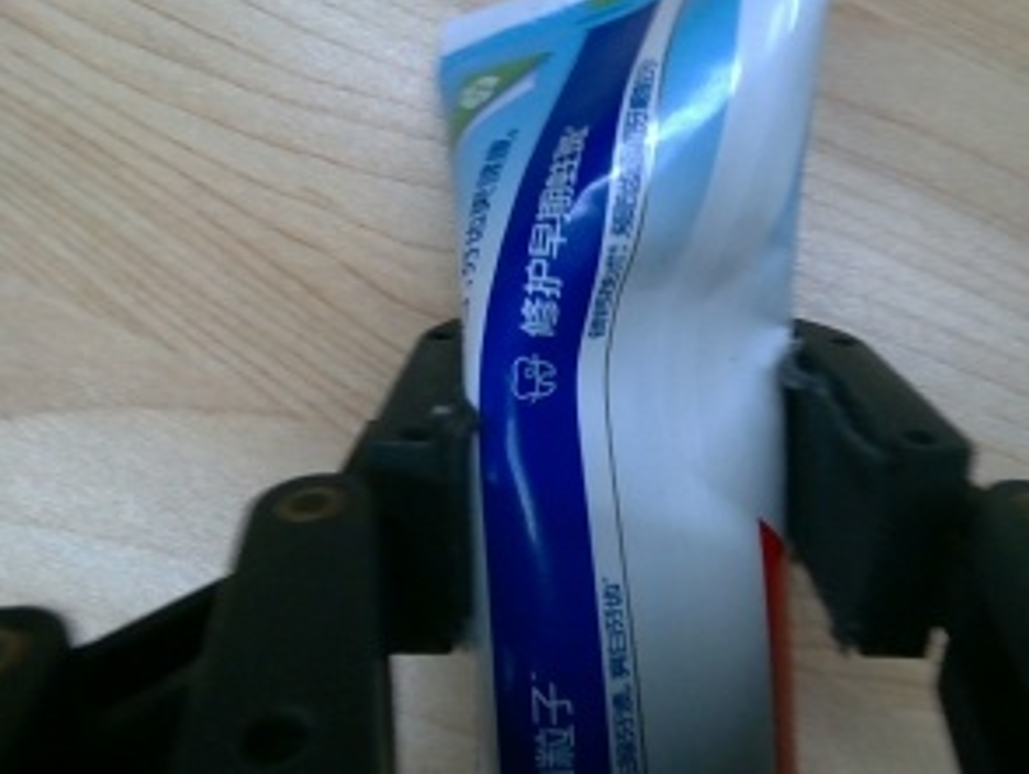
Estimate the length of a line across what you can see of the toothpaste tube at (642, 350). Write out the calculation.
Actual size ~ 3.3 cm
Endpoints: (468, 347), (783, 354)
Size in the image = sqrt((783 - 468)**2 + (354 - 347)**2) = 315 px
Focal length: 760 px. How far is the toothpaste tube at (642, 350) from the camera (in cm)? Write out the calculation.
Depth = focal length * actual size / size in the image = 760 * 3.3 / 315 = 8.0 cm
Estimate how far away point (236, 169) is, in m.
0.114
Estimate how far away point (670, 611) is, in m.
0.075
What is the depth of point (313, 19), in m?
0.117
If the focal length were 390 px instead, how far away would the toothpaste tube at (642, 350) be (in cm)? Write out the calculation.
Depth = focal length * actual size / size in the image = 390 * 3.3 / 315 = 4.1 cm
